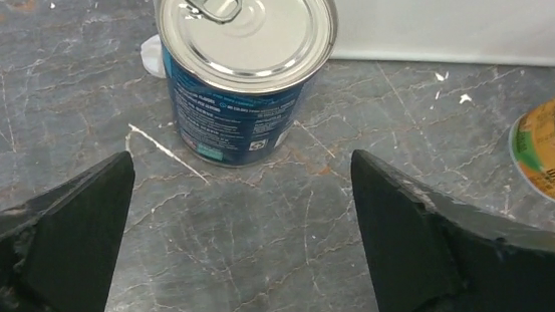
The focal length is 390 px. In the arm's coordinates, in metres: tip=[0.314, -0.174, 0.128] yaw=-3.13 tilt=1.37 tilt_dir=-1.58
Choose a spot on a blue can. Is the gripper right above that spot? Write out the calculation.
Blue can: at (245, 60)
Where the gripper would land: (221, 222)
Error right in the picture ≈ 0.002 m
Error up in the picture ≈ 0.047 m
Picture right, in the arm's axes = (cos(yaw), sin(yaw)) = (cos(-3.13), sin(-3.13)) = (-1.000, -0.012)
Picture up, in the arm's axes = (-sin(yaw), cos(yaw)) = (0.012, -1.000)
Move = error right · picture right + error up · picture up = 0.002 · (-1.000, -0.012) + 0.047 · (0.012, -1.000) = (-0.001, -0.047) m
New position = tip + move = (0.314, -0.174) + (-0.001, -0.047) = (0.313, -0.221) m
Distance to move = √((-0.001)² + (-0.047)²) = 0.047 m
Lined up (within 0.02 m)? 0.047 ≥ 0.02, so no
